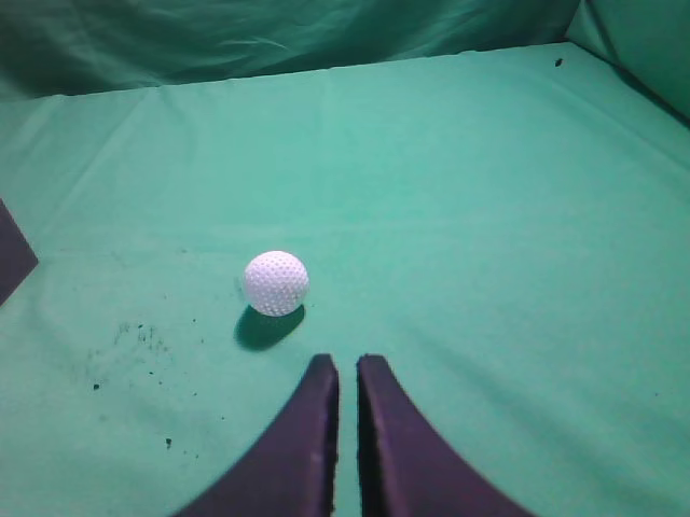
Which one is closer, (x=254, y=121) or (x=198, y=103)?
(x=254, y=121)

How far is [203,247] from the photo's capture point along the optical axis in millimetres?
397

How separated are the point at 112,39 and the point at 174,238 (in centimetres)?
42.3

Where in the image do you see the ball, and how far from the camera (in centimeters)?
[276,283], 30.7 centimeters

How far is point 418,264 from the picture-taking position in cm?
35.3

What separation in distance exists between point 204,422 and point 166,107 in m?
0.46

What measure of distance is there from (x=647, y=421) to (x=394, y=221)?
0.21 m

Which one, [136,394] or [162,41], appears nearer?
[136,394]

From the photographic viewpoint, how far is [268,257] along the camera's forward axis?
31.8cm

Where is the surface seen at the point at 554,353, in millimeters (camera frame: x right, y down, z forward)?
(110, 61, 283)

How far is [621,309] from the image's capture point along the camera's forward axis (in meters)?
0.30

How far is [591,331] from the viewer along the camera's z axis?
29.2 centimetres

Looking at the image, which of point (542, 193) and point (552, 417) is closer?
point (552, 417)

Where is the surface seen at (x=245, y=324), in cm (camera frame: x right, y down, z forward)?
(-6.3, 5.3, 32.7)

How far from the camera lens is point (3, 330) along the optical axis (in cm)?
35.0

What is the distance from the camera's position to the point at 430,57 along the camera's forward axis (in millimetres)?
660

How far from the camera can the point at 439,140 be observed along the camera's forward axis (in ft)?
1.60

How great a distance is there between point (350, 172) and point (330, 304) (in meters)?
0.16
